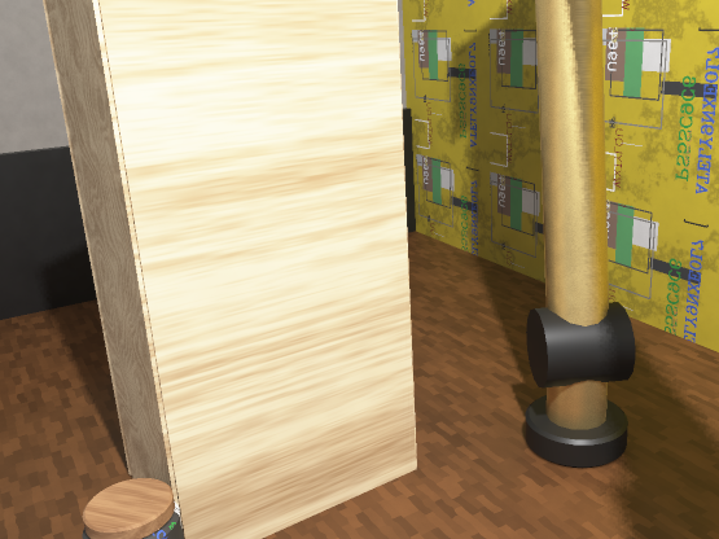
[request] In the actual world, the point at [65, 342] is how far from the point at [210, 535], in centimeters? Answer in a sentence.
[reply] The direct distance between the point at [65, 342] and the point at [210, 535] works out to 62.8 centimeters.
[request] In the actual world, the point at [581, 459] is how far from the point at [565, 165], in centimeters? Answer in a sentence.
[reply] The direct distance between the point at [581, 459] and the point at [565, 165] works out to 31.6 centimeters.
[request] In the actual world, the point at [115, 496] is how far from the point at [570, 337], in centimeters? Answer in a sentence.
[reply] The direct distance between the point at [115, 496] and the point at [570, 337] works out to 45.5 centimeters.
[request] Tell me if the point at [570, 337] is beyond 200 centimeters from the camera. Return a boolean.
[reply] false
